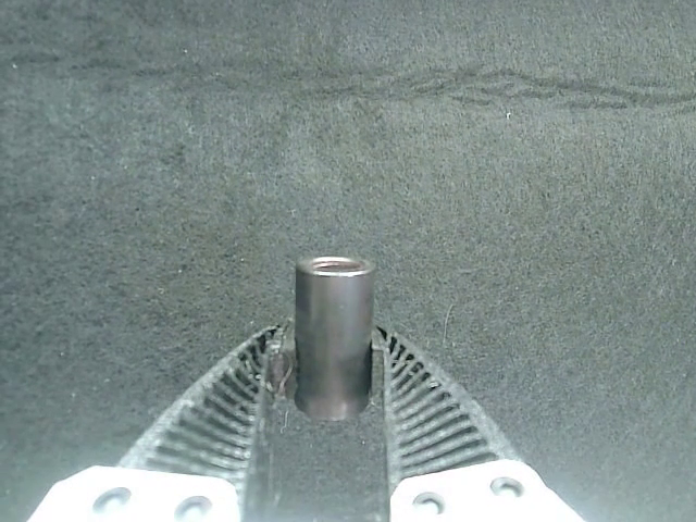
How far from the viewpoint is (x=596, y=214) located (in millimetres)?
205

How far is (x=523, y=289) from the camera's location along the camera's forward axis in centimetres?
18.5

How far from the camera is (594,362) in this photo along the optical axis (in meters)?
0.187

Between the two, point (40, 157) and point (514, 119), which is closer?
point (40, 157)

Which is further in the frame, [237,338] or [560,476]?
[560,476]

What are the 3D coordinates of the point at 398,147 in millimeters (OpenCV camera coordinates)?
(14, -43, 184)

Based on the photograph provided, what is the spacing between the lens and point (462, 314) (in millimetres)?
175

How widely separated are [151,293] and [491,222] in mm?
122

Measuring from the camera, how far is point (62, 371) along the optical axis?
13.4 cm

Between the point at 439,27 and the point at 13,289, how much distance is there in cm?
18.0

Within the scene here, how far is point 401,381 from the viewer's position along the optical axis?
11.0 cm

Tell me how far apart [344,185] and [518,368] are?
0.296 feet

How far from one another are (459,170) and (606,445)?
0.378 ft

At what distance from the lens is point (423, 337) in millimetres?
168

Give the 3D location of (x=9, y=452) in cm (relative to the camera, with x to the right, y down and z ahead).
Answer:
(-9.1, 5.0, 12.6)

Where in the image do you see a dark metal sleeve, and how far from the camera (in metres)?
(332, 326), 0.117 metres

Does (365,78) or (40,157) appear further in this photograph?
(365,78)

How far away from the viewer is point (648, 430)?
0.612 ft
